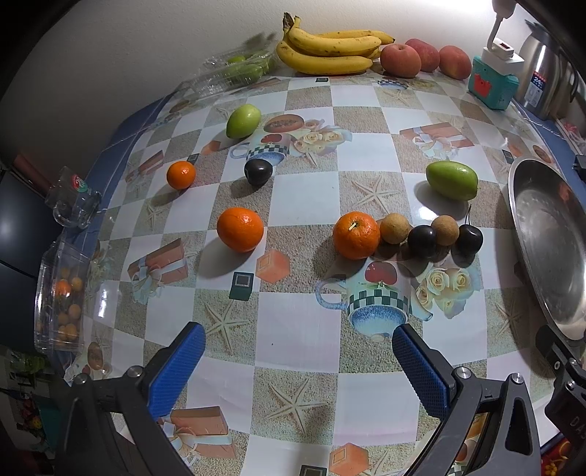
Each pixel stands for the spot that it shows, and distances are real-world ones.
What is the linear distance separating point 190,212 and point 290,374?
20.0 centimetres

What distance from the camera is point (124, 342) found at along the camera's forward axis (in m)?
0.196

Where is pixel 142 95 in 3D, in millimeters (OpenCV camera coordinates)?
(-448, -472, 408)

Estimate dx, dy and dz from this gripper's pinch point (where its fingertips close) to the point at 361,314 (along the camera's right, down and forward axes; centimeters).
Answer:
(5.0, 0.9, 3.5)

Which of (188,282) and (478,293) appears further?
(188,282)

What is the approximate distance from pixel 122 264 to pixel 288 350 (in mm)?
245

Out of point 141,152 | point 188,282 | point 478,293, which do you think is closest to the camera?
point 478,293

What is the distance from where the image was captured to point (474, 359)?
5.15 inches

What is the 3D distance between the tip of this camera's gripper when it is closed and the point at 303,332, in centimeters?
4.6

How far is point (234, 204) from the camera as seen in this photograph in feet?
0.743

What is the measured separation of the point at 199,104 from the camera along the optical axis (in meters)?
0.332

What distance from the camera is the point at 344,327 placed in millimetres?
165

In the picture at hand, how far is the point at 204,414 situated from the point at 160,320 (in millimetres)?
104

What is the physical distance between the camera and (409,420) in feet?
0.415

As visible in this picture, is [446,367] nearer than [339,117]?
Yes

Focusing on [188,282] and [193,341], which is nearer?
[193,341]

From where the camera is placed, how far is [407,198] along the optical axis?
192 mm

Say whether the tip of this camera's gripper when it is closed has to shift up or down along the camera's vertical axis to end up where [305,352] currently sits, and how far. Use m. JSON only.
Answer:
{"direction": "down", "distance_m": 0.038}

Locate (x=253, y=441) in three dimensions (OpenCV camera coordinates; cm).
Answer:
(-3.6, 15.5, 14.1)

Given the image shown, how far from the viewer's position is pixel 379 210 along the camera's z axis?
0.633 feet

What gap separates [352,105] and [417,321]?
0.278 metres

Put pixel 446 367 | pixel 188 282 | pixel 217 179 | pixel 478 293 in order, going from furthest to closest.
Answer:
pixel 217 179 > pixel 188 282 > pixel 478 293 > pixel 446 367

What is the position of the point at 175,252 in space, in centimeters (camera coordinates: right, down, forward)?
(-13.2, -0.6, 22.1)

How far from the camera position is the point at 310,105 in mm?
263

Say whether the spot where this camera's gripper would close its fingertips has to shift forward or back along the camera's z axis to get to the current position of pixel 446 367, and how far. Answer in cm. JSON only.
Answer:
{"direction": "back", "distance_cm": 6.5}

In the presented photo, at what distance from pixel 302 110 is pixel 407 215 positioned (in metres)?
0.204

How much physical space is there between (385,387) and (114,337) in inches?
11.97
